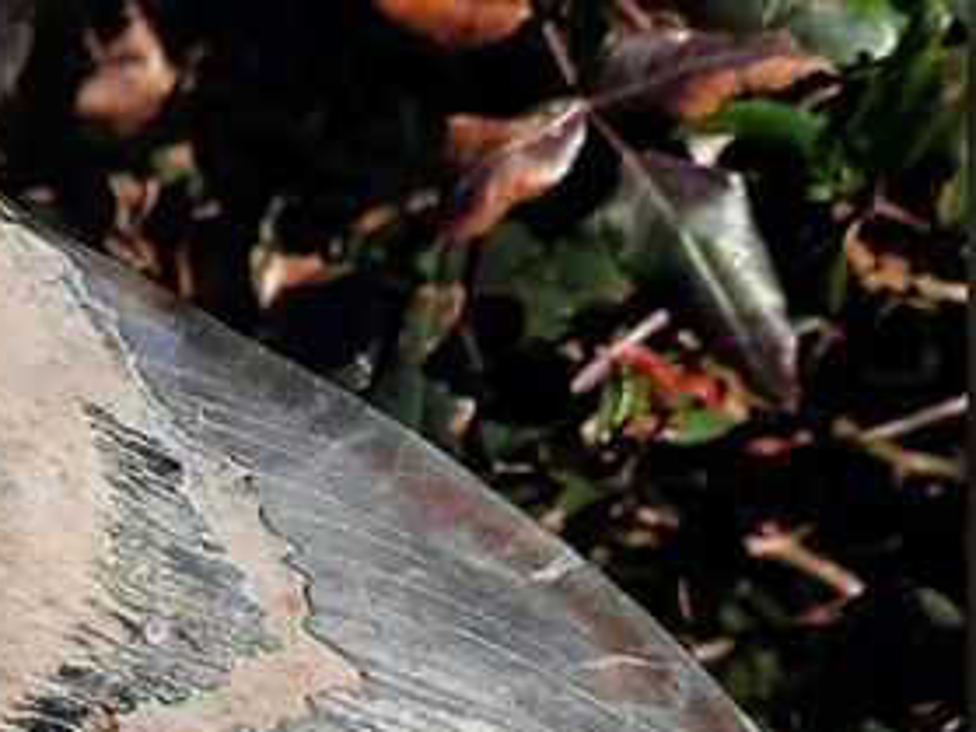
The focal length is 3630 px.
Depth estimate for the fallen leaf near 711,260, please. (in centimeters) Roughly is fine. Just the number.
47
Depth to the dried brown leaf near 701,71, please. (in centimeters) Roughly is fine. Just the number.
47
